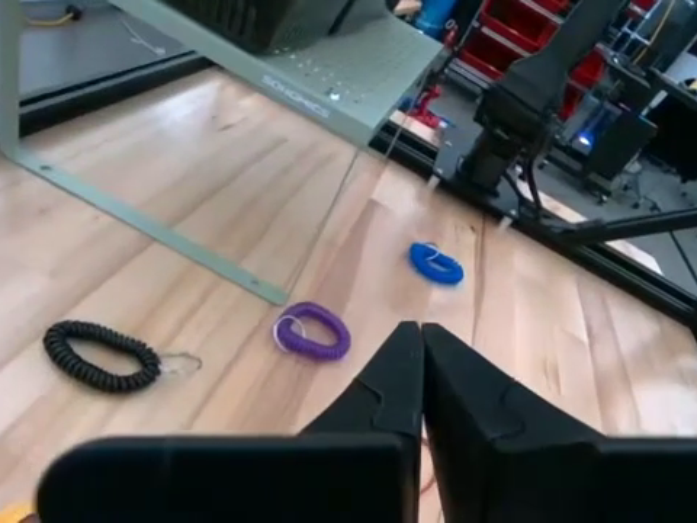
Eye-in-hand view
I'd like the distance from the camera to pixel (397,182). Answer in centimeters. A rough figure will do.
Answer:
It's roughly 57 cm from the lens.
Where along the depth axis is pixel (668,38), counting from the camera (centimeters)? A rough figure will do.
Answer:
Somewhere near 328 cm.
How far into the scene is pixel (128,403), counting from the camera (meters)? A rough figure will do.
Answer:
About 0.25 m.
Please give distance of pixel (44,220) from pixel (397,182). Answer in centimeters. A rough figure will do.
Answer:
Looks like 36 cm.
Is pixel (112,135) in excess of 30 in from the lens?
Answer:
Nope
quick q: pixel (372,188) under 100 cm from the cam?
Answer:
Yep
